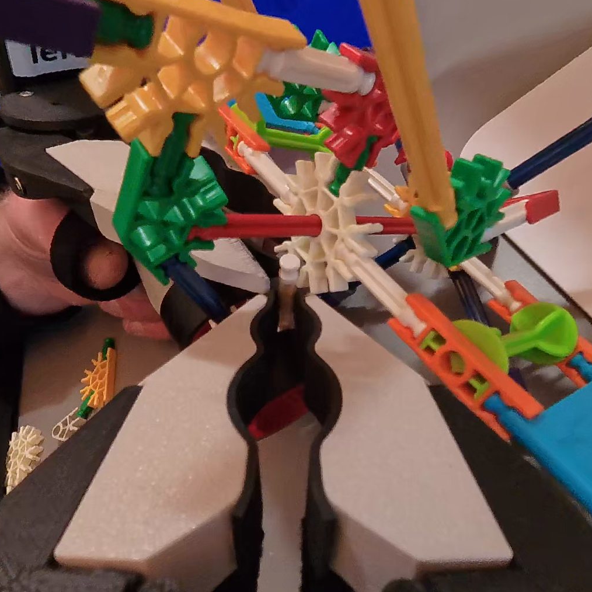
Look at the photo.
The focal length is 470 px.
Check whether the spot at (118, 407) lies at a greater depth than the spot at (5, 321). No.
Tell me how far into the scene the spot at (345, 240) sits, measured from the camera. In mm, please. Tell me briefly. 118 millimetres from the camera.
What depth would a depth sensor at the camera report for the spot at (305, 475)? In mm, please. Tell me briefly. Looks like 187 millimetres.
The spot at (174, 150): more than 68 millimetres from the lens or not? Yes.
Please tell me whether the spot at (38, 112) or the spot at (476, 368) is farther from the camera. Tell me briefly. Farther: the spot at (38, 112)
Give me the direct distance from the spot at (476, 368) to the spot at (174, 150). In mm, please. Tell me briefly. About 76 millimetres apart.
